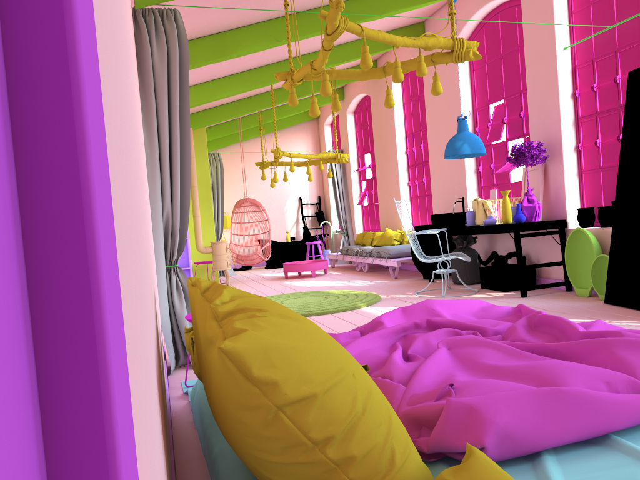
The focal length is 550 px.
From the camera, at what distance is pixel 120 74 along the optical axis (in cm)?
67

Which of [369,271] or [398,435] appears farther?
[369,271]

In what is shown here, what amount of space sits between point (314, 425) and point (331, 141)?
45.1 feet

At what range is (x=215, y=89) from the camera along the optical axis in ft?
26.5

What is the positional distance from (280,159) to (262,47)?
8.49m

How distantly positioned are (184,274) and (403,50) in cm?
707

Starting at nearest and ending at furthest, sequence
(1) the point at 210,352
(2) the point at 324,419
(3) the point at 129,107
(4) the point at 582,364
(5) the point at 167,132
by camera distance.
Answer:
1. (3) the point at 129,107
2. (2) the point at 324,419
3. (1) the point at 210,352
4. (4) the point at 582,364
5. (5) the point at 167,132

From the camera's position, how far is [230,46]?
6107mm

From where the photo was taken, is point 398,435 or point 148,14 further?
point 148,14

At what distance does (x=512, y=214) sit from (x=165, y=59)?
4.23m

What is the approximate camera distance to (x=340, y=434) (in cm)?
130

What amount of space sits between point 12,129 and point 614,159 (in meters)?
6.56

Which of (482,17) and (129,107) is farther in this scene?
(482,17)

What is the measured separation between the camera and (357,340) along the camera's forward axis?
255cm

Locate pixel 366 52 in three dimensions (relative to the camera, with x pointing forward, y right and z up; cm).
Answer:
(421, 35, 148)

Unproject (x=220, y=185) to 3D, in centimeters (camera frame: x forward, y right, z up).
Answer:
(1247, -224, 137)

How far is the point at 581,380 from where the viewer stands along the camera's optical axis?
1857 mm

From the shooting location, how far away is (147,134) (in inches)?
166

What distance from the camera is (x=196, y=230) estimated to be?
9.53 metres

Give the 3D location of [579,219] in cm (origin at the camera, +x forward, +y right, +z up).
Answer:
(609, 285, 29)

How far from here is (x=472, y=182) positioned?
8251mm

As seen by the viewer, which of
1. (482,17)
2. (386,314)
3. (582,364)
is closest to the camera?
(582,364)

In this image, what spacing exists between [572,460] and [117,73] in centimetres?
165
